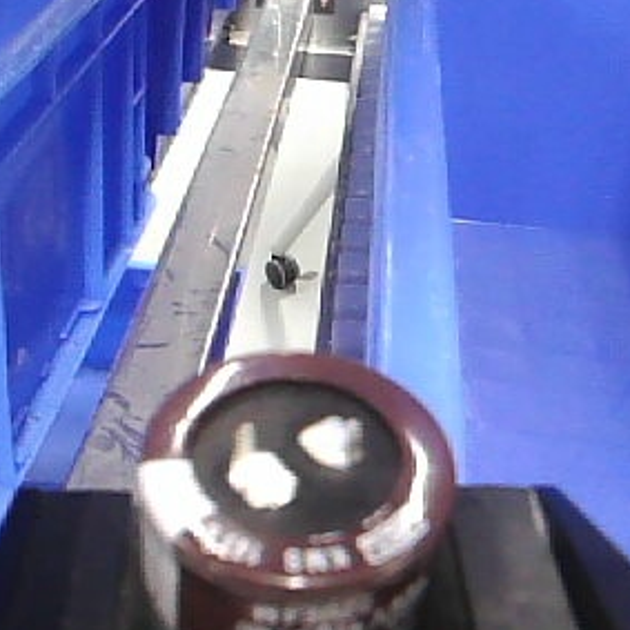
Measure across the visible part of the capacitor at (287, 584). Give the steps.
Physical size ≈ 2.5 cm
Edge pixels: (140, 542), (416, 621)
Size in the image = √((416 - 140)² + (621 - 542)²) = 287 px
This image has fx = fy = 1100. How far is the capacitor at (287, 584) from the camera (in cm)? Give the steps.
Distance from the camera = focal length · physical size / size in the image = 1100 · 2.5 / 287 = 9.6 cm
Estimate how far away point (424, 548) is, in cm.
9.5
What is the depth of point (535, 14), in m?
0.553
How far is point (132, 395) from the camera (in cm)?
44.2
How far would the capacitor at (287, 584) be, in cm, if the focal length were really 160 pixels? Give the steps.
Distance from the camera = focal length · physical size / size in the image = 160 · 2.5 / 287 = 1.4 cm
